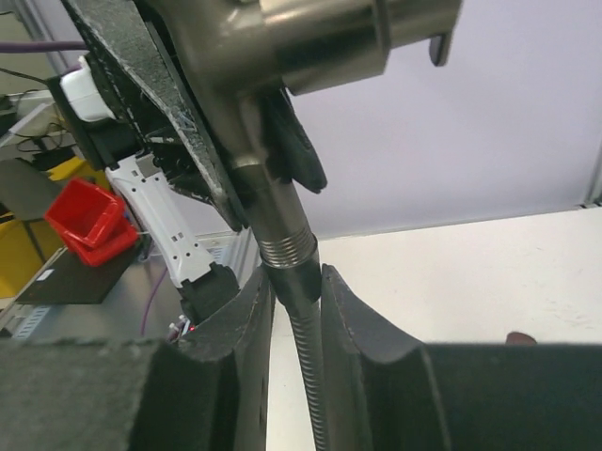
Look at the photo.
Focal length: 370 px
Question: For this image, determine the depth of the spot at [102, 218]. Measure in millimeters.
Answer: roughly 814 millimeters

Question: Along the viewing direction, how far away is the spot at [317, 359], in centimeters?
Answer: roughly 14.9 centimeters

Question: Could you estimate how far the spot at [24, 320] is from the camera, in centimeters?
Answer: roughly 76.0 centimeters

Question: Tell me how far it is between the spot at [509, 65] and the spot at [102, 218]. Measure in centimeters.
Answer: roughly 87.4 centimeters

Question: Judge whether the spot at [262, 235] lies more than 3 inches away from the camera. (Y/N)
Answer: Y

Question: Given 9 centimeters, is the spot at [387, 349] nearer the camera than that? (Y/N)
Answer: Y

